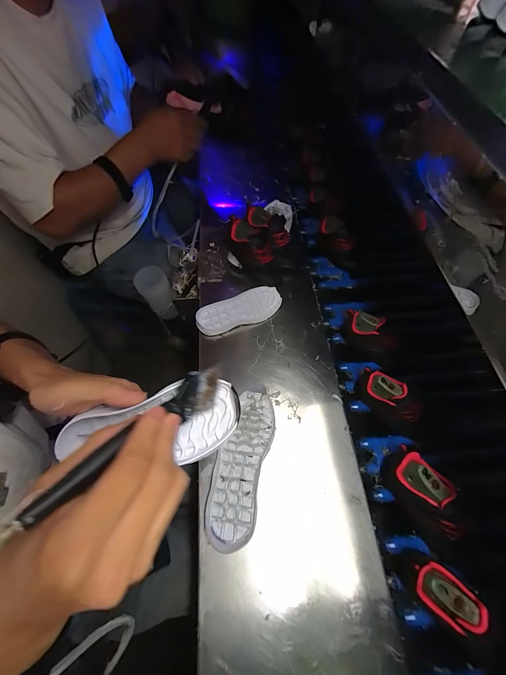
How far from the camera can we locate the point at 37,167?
0.469 meters

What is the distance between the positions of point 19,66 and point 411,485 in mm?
895

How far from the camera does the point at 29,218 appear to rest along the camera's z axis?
51.7cm

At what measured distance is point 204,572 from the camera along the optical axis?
34.7 centimetres

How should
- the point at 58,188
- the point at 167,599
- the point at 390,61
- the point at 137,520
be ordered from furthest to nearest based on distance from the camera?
the point at 390,61
the point at 58,188
the point at 167,599
the point at 137,520

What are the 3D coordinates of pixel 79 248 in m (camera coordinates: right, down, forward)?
(-0.454, -0.233, 0.701)

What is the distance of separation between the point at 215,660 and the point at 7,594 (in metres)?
0.323

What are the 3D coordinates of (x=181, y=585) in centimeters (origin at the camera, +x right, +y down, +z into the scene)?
(-12.3, 42.4, 45.9)

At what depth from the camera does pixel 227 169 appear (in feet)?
2.653

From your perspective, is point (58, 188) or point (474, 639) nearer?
point (474, 639)

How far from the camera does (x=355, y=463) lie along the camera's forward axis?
40.9 centimetres

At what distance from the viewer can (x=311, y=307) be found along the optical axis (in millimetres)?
557

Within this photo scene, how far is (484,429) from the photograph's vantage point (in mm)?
472

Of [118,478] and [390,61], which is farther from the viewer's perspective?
[390,61]

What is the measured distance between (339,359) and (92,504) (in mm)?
491

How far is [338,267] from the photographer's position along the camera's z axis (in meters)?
0.640

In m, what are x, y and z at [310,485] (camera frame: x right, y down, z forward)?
(0.086, 0.220, 0.400)

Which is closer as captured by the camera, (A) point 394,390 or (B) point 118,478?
(B) point 118,478

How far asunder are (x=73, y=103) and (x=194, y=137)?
0.237 m

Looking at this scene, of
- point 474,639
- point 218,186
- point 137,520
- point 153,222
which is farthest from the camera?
point 218,186

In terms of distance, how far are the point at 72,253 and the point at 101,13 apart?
0.526 metres

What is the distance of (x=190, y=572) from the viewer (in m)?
0.466

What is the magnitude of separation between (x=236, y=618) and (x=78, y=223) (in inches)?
28.39
